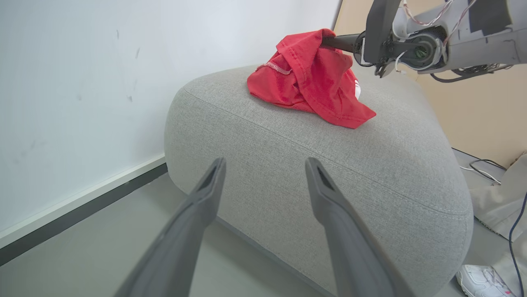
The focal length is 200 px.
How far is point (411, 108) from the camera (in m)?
0.433
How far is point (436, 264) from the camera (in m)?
0.243
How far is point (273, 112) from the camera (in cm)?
32.0
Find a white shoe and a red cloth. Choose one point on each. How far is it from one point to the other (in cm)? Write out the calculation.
White shoe: at (480, 281), depth ≈ 45.5 cm
Red cloth: at (304, 81), depth ≈ 30.8 cm
Offset in the image plane ≈ 64.2 cm
Depth offset = 45.5 - 30.8 = 14.7 cm
Straight-line distance = √(offset in the image plane² + depth offset²) = √(64.2² + 14.7²) = 65.9 cm
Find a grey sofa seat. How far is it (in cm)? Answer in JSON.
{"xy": [388, 160], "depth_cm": 27.3}
